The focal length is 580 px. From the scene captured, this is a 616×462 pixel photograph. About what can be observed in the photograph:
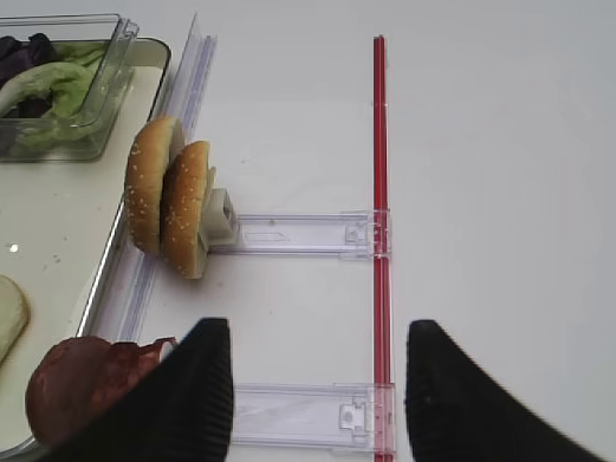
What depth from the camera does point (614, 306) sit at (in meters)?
0.368

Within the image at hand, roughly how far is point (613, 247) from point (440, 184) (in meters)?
0.124

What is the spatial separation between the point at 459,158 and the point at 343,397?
20.9 cm

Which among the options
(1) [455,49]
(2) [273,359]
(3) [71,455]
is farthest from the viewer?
(1) [455,49]

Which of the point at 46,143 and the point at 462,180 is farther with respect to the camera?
the point at 46,143

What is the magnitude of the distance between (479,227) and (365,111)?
0.145 m

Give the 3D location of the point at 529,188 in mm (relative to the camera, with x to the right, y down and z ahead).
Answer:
(165, -32, 427)

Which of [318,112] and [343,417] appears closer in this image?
[343,417]

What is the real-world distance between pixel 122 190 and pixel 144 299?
102 mm

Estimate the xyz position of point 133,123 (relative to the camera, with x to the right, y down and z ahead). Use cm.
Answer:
(-15.0, -9.2, 49.6)

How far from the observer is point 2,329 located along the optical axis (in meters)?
0.375

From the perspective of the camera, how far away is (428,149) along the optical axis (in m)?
0.456

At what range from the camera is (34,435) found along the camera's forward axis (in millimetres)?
300

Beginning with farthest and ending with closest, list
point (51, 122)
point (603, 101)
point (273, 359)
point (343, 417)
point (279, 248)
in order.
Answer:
point (603, 101) > point (51, 122) > point (279, 248) > point (273, 359) > point (343, 417)

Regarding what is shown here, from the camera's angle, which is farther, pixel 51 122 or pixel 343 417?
pixel 51 122

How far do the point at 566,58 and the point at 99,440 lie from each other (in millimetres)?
533

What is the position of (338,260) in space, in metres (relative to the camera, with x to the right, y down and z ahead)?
(0.022, 0.021, 0.403)

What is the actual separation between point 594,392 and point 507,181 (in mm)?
162

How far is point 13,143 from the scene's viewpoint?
1.528ft

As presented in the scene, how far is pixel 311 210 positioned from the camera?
0.430 metres

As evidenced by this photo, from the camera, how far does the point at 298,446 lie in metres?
0.334

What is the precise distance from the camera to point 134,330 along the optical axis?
15.15 inches

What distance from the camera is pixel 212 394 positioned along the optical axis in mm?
102
